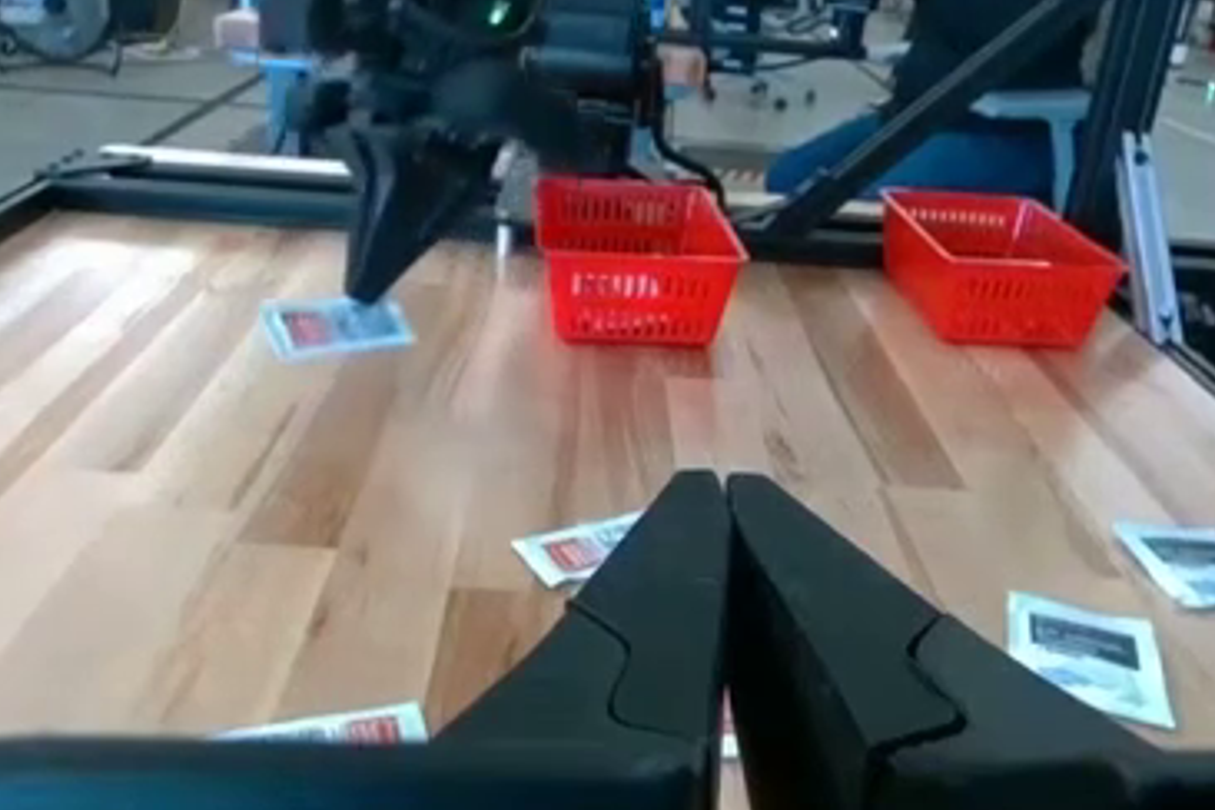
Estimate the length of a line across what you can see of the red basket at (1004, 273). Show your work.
Actual size ≈ 14.8 cm
Edges: (883, 262), (1118, 279)
Size in the image = √((1118 - 883)² + (279 - 262)²) = 236 px
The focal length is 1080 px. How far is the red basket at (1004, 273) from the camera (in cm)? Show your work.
Depth = focal length · actual size / size in the image = 1080 · 14.8 / 236 = 67.7 cm
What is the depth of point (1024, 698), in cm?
6.3
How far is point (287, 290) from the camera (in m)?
0.651
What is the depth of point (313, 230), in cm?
76.2
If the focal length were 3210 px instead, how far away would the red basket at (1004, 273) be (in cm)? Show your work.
Depth = focal length · actual size / size in the image = 3210 · 14.8 / 236 = 201.3 cm
